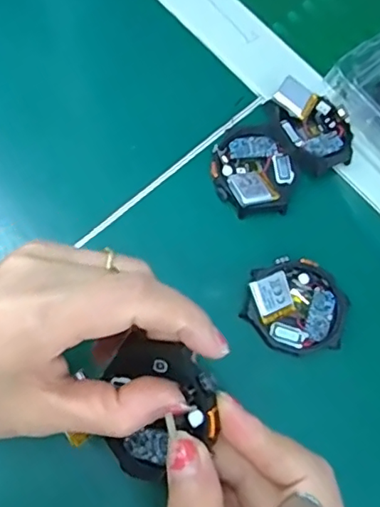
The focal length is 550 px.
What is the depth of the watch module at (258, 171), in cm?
31.3
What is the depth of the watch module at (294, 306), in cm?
29.3
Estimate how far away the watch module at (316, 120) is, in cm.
31.7
